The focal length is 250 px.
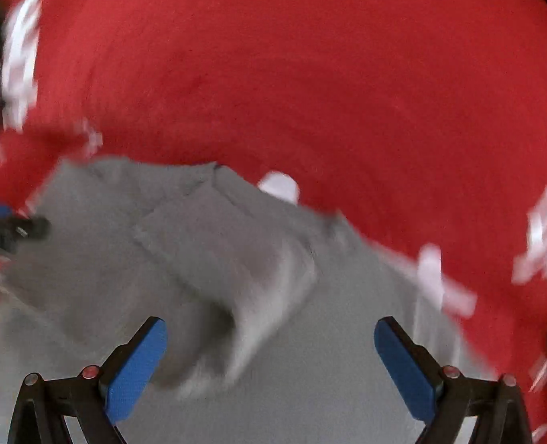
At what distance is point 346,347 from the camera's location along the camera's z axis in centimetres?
18.4

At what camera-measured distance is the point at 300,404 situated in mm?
153

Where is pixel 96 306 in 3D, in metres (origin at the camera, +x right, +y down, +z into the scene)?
(-0.146, 0.065, 0.156)

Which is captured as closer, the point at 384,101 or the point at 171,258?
the point at 171,258

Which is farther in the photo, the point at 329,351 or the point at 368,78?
the point at 368,78

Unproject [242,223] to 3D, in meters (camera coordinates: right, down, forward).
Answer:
(-0.027, 0.001, 0.216)

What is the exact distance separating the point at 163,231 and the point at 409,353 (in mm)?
196

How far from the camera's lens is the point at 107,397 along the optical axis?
2.00 inches

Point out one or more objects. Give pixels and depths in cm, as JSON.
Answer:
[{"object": "grey garment", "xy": [235, 296], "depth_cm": 18.2}]

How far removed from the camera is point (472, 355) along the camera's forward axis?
0.217 meters

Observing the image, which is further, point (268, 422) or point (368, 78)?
point (368, 78)

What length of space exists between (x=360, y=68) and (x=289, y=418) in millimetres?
346

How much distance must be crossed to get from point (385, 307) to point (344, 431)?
0.125m

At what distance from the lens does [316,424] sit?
0.480 ft

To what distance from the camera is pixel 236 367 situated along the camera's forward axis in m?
0.160

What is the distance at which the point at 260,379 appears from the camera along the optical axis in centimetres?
15.9

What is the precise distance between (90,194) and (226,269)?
17.3 centimetres

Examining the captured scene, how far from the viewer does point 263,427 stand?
0.140m
